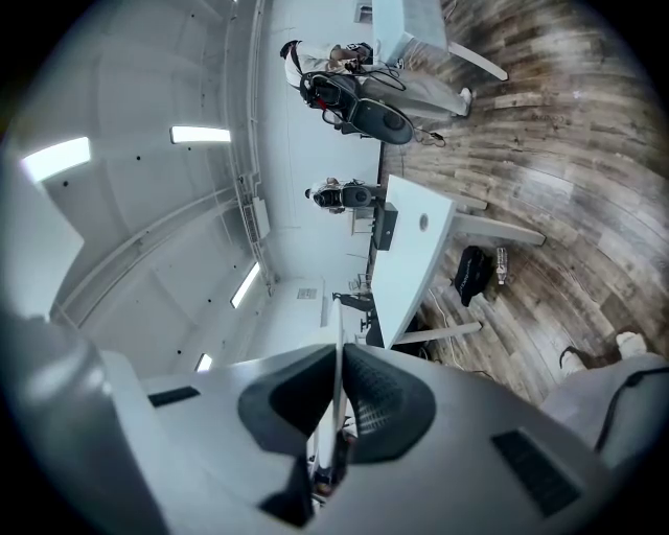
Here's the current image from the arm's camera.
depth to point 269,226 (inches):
162
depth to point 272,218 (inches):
165
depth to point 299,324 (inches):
155
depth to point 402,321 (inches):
29
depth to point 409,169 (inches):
83
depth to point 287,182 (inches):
142
